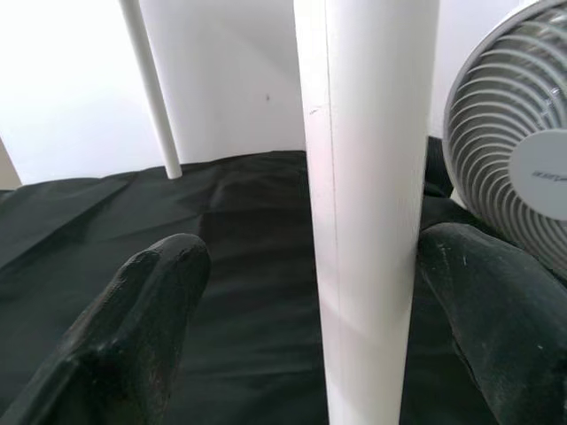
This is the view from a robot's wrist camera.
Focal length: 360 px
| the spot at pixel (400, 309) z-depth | 9.9 cm |
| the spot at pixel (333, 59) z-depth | 7.4 cm |
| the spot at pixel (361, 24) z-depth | 6.9 cm |
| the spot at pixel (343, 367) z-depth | 10.8 cm |
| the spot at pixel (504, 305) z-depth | 6.5 cm |
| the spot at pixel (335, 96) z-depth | 7.7 cm |
